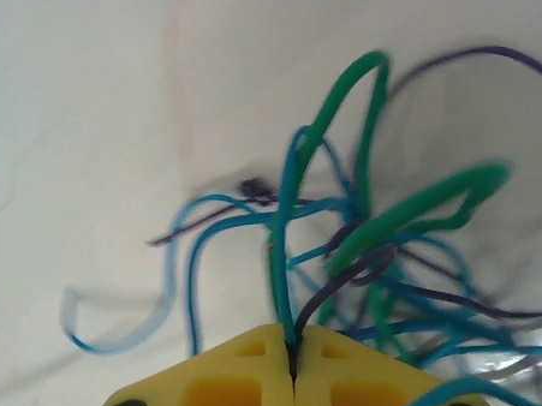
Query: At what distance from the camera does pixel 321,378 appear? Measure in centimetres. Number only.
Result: 7.1
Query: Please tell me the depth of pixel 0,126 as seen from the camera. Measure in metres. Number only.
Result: 0.182
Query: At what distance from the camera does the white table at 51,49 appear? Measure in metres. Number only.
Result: 0.164
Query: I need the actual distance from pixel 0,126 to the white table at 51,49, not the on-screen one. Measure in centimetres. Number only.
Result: 4.1
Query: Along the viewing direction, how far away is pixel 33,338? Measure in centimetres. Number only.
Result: 19.9
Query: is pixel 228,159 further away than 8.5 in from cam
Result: No.
